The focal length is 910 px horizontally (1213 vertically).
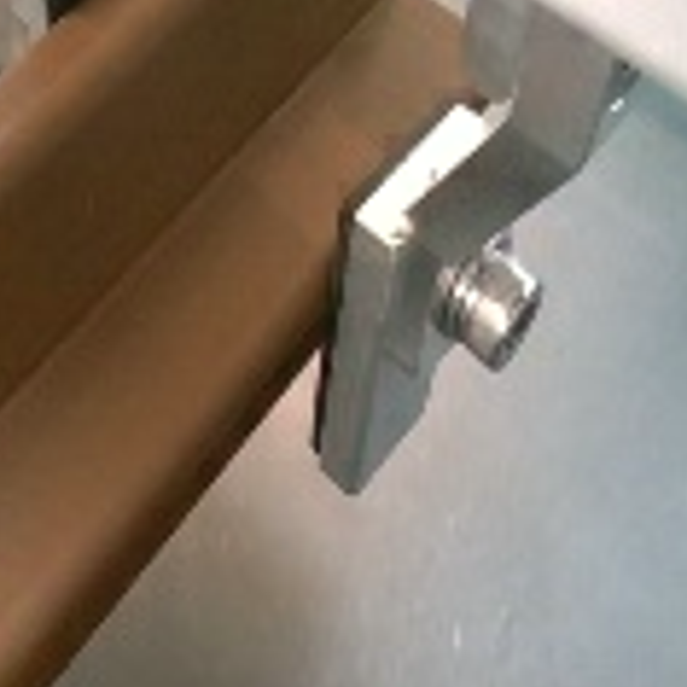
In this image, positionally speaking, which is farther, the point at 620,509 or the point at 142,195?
the point at 620,509

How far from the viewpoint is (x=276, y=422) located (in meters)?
0.216

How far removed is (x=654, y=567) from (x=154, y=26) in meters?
0.143

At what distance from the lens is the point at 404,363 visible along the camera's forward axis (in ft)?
0.377

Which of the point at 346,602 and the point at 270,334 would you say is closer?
the point at 270,334

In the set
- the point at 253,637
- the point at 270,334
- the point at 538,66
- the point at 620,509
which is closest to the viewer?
the point at 538,66

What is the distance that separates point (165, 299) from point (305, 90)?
38 mm

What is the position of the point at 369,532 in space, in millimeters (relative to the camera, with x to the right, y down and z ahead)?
(6, 32, 204)

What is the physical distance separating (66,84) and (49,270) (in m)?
0.018

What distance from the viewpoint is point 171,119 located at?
128 mm

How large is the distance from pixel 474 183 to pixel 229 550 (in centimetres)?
11.1

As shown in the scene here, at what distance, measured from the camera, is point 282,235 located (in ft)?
0.430

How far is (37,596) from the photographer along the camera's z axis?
10.1 cm

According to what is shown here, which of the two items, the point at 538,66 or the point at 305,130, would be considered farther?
the point at 305,130

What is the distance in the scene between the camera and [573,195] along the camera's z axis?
0.262 m

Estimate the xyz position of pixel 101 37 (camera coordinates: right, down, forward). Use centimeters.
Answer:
(-3.2, -3.1, 12.2)

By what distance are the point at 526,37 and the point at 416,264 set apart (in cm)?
2.0

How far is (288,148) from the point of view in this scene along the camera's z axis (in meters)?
0.140

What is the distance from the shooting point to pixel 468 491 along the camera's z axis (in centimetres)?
21.2

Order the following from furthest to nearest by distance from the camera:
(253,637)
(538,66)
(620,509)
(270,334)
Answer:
(620,509) > (253,637) > (270,334) > (538,66)

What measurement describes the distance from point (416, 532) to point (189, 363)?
98mm

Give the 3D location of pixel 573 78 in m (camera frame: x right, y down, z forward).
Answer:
(0.022, -0.019, 0.096)

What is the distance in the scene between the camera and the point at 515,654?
0.636 ft
